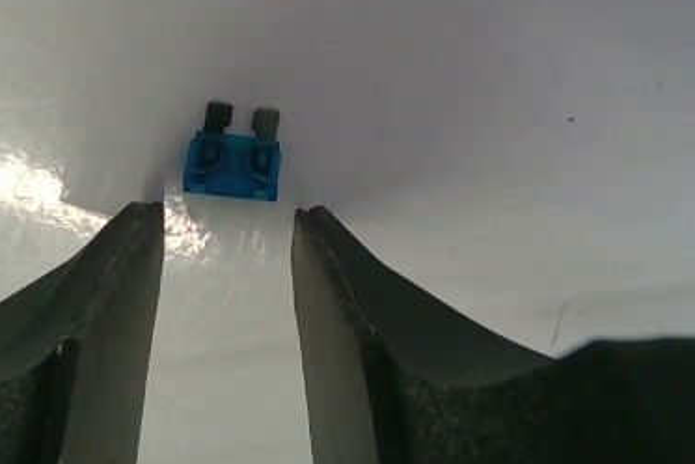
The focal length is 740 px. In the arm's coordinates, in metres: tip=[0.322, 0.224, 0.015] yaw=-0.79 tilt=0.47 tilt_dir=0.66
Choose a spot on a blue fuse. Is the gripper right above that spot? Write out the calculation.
Blue fuse: at (228, 164)
Where the gripper would land: (212, 220)
Gap right in the image: about 0.003 m
Gap up in the image: about 0.013 m
Image right, in the arm's axes = (cos(yaw), sin(yaw)) = (cos(-0.79), sin(-0.79)) = (0.704, -0.710)
Image up, in the arm's axes = (-sin(yaw), cos(yaw)) = (0.710, 0.704)
Move = gap right * image right + gap up * image up = 0.003 * (0.704, -0.710) + 0.013 * (0.710, 0.704) = (0.011, 0.007) m
Goal = tip + move = (0.322, 0.224) + (0.011, 0.007) = (0.333, 0.231) m
Distance to move = sqrt(0.011^2 + 0.007^2) = 0.013 m
Lined up (within 0.02 m)? 0.013 < 0.02, so yes
